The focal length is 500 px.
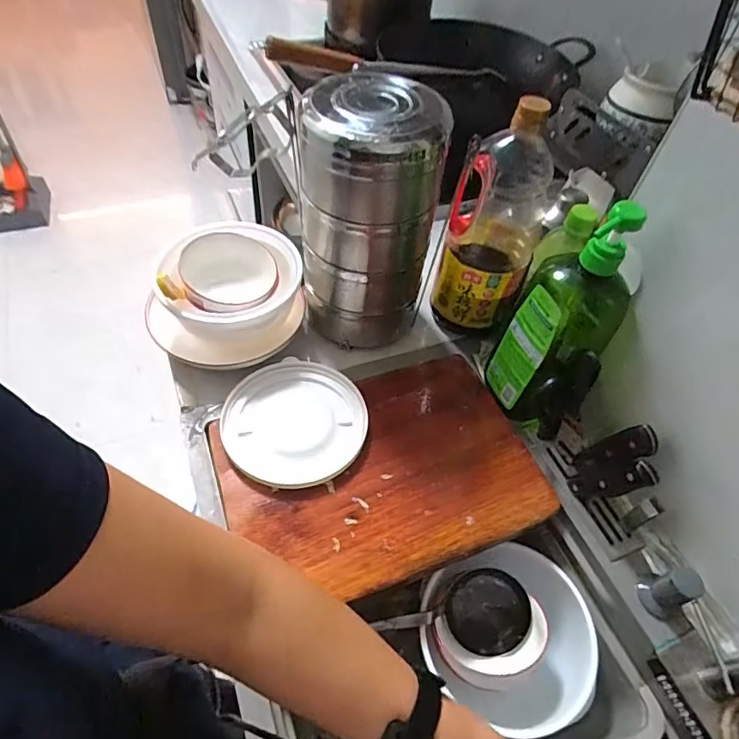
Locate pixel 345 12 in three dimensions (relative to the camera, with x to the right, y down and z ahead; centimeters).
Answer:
(-5.1, -74.0, 102.6)

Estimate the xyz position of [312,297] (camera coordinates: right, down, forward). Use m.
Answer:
(-0.073, -0.092, 0.637)

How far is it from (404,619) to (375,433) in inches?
7.78

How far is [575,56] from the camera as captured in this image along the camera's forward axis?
35.15 inches

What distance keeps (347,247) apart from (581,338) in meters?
0.258

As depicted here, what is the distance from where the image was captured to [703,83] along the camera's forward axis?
0.986 feet

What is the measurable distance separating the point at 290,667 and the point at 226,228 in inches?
19.88

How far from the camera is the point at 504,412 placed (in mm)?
615

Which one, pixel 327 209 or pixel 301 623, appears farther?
pixel 327 209

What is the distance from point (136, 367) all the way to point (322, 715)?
1568 mm

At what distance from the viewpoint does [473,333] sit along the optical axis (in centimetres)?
69.2

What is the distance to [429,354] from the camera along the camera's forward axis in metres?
0.664

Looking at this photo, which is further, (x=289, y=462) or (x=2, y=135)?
(x=2, y=135)

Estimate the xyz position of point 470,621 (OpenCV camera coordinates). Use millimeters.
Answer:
(110, 275, 539)

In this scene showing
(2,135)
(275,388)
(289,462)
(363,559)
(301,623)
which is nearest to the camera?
(301,623)

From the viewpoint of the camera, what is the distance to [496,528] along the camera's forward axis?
20.64 inches

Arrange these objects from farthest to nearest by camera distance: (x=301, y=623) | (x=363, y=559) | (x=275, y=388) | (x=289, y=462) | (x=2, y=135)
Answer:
1. (x=2, y=135)
2. (x=275, y=388)
3. (x=289, y=462)
4. (x=363, y=559)
5. (x=301, y=623)

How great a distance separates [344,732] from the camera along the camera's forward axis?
0.317 meters

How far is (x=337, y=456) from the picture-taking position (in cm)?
55.3

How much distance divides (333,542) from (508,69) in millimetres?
969

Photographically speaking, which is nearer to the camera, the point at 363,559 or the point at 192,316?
the point at 363,559

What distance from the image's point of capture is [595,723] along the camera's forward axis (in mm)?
510

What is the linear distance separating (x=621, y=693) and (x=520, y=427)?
0.287 metres
